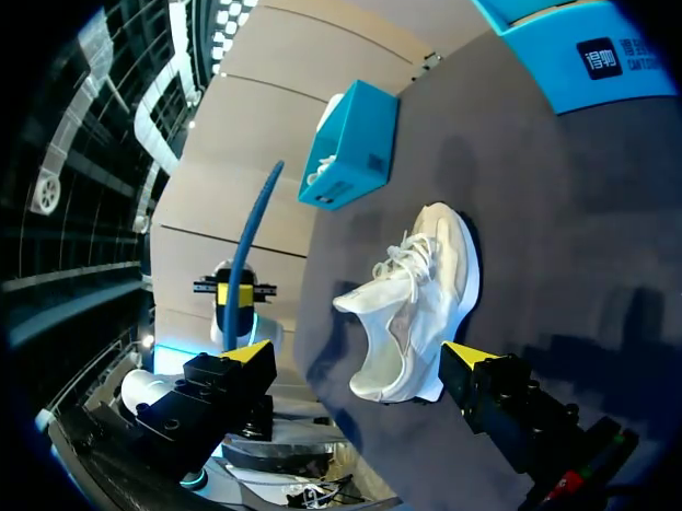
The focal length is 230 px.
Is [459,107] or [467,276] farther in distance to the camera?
[459,107]

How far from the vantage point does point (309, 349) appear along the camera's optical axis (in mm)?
799

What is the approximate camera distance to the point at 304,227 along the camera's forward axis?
74.05 inches

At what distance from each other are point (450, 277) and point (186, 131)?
7.414 metres

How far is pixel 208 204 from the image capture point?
1542mm

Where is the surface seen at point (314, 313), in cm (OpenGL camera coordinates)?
(-9.6, -20.9, -81.1)

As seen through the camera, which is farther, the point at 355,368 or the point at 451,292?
the point at 355,368

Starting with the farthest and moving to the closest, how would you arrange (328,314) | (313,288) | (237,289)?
1. (313,288)
2. (328,314)
3. (237,289)

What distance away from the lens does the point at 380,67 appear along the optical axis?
5.681 feet

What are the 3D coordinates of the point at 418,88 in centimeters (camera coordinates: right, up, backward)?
(19.8, 45.3, -47.3)

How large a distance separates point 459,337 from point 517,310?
0.305 feet

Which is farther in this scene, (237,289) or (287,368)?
(287,368)

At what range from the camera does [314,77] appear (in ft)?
5.378

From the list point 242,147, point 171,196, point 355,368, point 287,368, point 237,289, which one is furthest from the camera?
point 287,368

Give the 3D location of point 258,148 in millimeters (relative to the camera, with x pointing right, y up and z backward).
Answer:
(-705, 904, -1715)

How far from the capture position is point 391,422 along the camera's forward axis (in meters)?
0.334

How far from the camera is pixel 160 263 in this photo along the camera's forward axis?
144.4cm

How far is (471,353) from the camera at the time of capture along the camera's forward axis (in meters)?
0.083

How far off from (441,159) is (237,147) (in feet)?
5.965

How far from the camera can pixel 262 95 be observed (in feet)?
5.147

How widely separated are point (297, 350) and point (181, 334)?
147.1 cm

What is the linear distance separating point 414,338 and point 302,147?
1.965 m

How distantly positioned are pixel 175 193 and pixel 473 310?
1.962 metres
